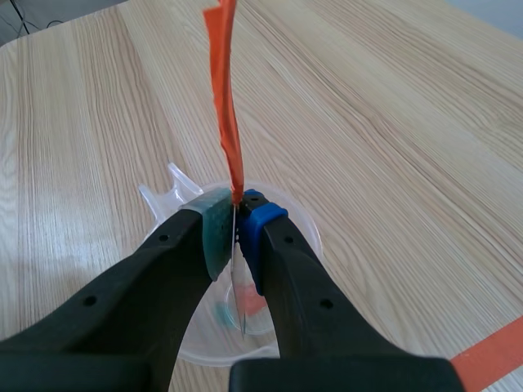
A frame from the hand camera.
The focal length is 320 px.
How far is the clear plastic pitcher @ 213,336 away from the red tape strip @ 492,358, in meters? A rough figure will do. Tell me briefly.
Looks like 0.18 meters.

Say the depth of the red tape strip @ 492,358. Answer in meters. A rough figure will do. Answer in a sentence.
I'd say 0.20 meters.

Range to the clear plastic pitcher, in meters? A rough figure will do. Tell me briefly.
Maybe 0.22 meters.

